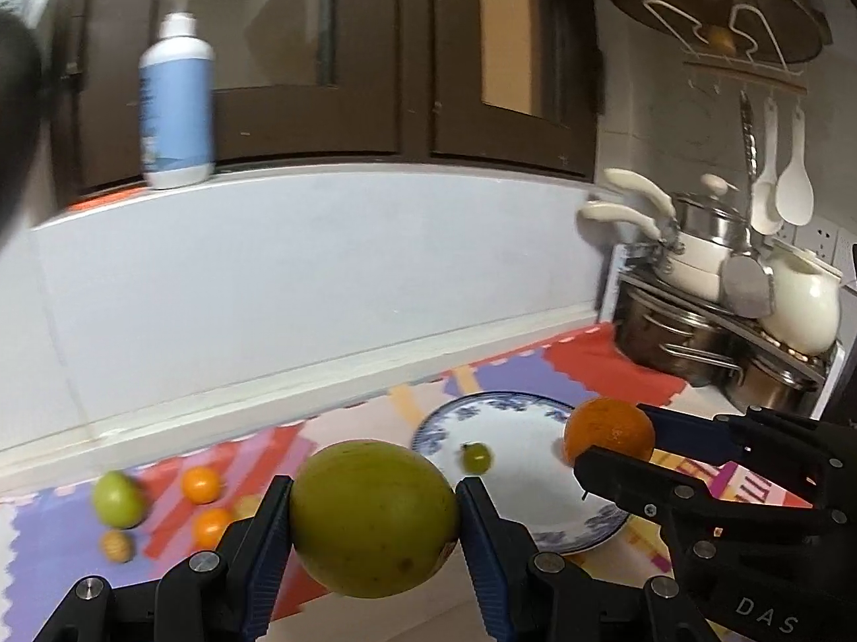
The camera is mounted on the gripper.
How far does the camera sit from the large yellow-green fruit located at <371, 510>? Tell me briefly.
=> About 3.6 in from the camera.
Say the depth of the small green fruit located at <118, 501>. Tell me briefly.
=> Roughly 10.3 in from the viewpoint.
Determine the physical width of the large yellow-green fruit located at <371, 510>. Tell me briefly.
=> Best guess: 1.7 in.
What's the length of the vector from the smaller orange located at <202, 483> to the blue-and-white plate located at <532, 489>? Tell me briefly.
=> Approximately 10.9 in.
